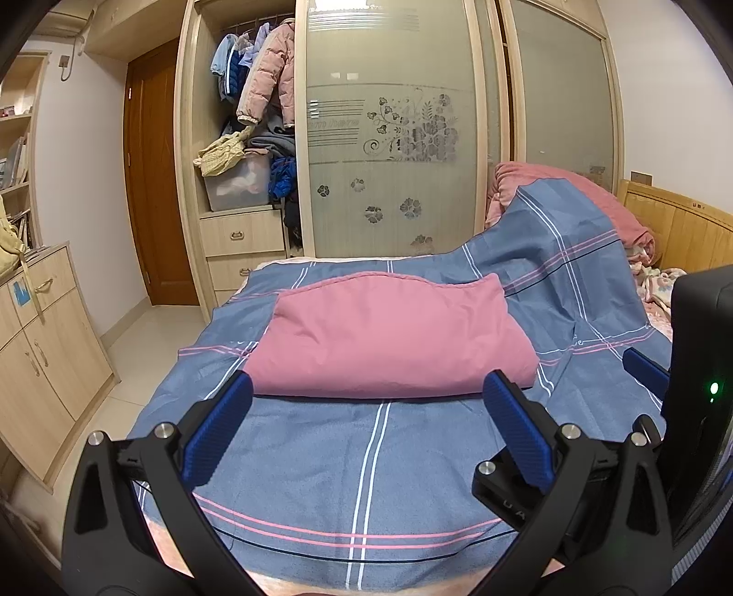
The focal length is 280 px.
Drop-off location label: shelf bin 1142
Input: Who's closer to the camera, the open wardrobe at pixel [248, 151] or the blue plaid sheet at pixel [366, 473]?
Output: blue plaid sheet
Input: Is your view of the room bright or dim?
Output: Bright and evenly lit
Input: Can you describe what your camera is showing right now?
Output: I see a bedroom with a folded pink cloth item lying on a blue striped bed cover, a wardrobe behind it, and my gripper's fingers in the foreground.
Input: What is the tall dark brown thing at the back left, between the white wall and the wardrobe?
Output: A wooden door
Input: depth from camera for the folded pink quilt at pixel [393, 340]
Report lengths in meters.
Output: 0.432
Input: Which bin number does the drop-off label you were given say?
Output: The label says bin 1142.
